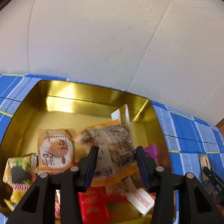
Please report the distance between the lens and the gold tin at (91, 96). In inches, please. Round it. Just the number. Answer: 10
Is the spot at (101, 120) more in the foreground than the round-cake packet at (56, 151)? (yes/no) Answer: No.
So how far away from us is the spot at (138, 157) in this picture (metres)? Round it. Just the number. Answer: 0.10
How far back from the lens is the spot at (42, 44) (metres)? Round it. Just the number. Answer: 0.23
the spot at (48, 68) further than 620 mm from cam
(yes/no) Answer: No.
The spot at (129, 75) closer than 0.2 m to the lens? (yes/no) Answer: No.
